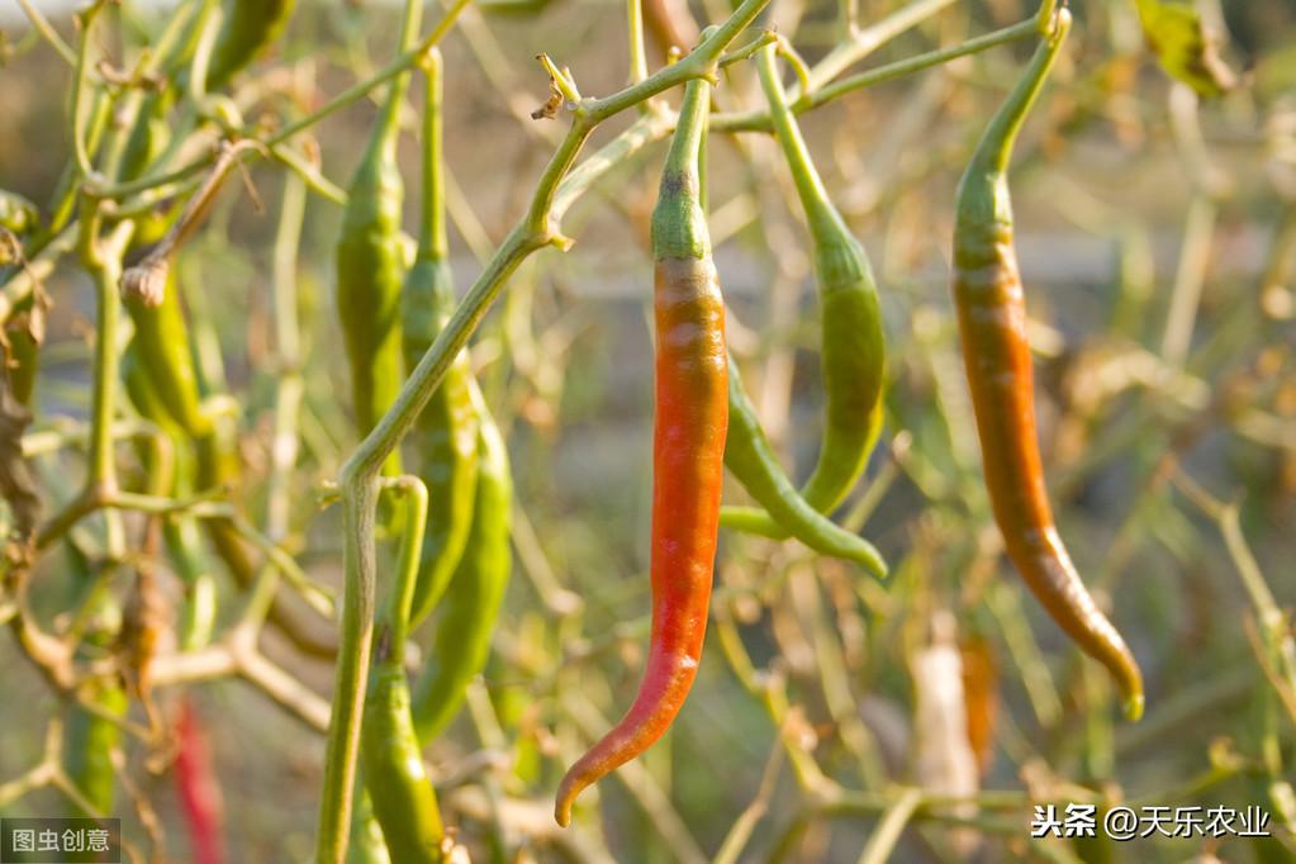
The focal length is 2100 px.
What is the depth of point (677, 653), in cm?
35.1
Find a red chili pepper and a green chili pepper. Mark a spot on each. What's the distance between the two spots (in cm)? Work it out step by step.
Red chili pepper: at (678, 454), depth ~ 34.9 cm
Green chili pepper: at (455, 393), depth ~ 42.1 cm
Offset across the image ~ 4.5 cm
Depth offset = 42.1 - 34.9 = 7.2 cm
Total distance = sqrt(offset across the image**2 + depth offset**2) = sqrt(4.5**2 + 7.2**2) = 8.5 cm
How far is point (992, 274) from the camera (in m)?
0.398
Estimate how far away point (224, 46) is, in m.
0.467
